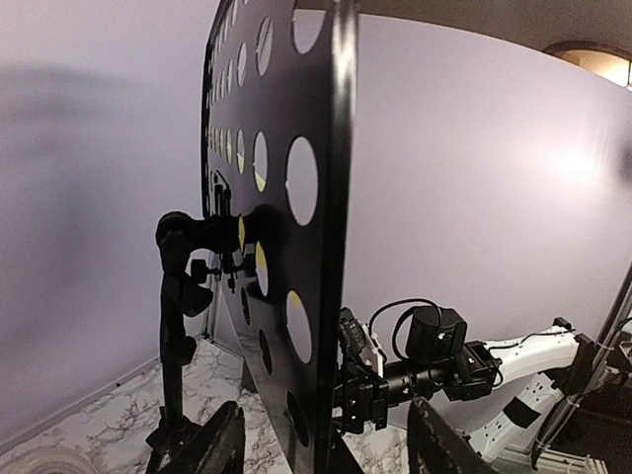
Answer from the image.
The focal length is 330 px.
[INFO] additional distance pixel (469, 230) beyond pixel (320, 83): 0.60m
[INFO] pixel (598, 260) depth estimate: 0.56m
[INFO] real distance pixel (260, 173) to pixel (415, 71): 0.67m
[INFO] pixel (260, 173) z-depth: 0.12m
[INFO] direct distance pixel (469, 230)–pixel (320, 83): 0.67m
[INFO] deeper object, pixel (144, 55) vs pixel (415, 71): Pixel (415, 71)
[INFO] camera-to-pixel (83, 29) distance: 0.36m
